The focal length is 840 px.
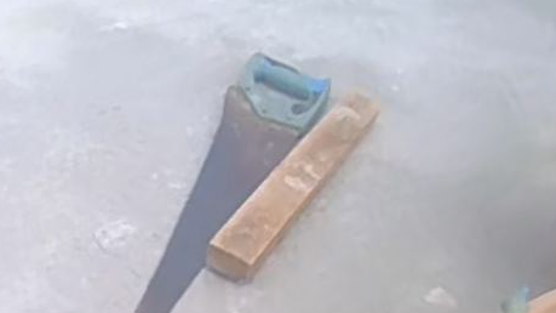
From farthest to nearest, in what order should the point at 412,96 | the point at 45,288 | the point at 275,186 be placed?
1. the point at 412,96
2. the point at 275,186
3. the point at 45,288

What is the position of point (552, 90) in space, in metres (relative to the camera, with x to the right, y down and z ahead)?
(0.386, -0.092, 1.210)

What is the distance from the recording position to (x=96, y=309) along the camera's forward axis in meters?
0.882

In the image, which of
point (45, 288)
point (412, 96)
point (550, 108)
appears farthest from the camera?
point (412, 96)

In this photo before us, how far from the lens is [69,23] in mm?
1444

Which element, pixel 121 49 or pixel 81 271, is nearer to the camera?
pixel 81 271

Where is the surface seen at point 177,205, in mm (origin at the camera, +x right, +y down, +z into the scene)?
(-125, 61, 1030)

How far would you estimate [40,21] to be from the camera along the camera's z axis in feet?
4.717

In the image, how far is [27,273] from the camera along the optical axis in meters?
0.918

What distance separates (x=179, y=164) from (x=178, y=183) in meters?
0.041

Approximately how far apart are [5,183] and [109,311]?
0.260m

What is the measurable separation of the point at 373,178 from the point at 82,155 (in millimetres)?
390

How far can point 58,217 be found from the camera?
0.995 metres

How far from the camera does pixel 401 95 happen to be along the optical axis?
131.6 centimetres

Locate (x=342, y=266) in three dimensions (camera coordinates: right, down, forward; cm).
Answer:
(7.2, 12.3, 93.9)

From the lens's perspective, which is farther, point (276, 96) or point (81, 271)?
point (276, 96)

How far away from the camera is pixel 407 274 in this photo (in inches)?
37.56

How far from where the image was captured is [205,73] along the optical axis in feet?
4.266

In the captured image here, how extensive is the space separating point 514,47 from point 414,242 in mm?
470

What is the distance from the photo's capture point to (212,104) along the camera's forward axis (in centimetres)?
121.4

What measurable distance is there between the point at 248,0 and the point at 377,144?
56.0 centimetres

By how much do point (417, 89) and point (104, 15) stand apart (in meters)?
0.575
